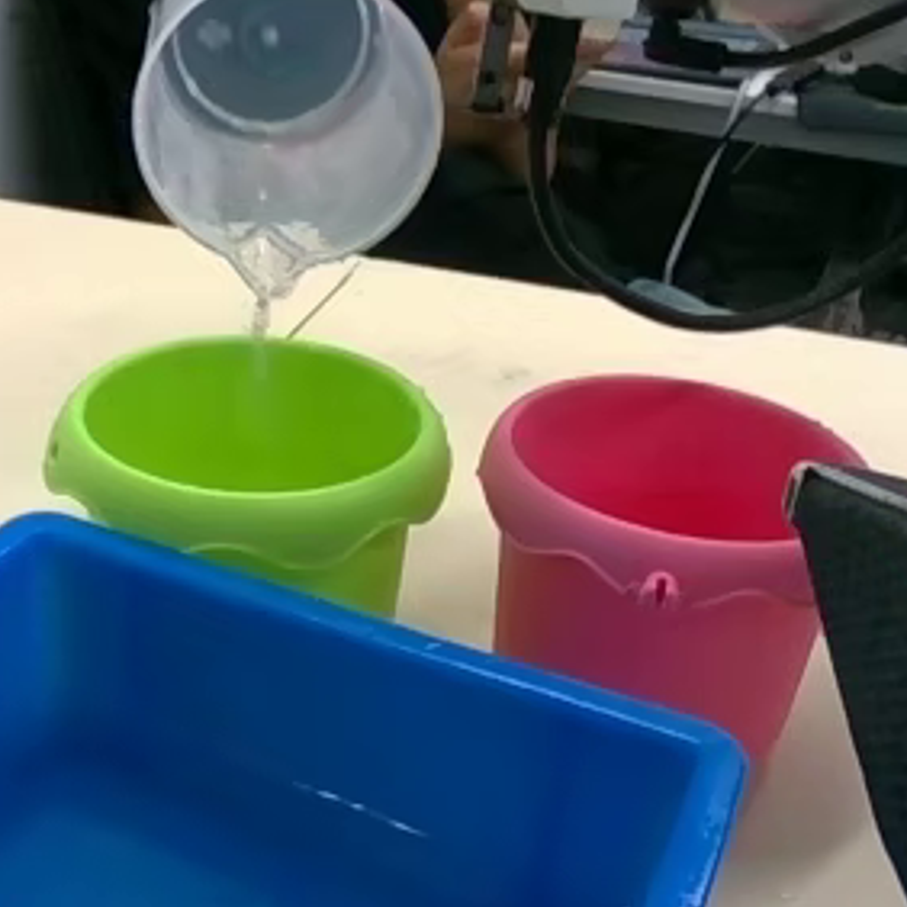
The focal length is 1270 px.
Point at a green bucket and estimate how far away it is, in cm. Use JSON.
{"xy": [246, 467], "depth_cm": 43.2}
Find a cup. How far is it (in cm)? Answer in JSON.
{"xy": [278, 78], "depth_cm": 42.1}
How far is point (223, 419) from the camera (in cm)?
42.7
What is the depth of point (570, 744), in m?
0.281
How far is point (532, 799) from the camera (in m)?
0.291
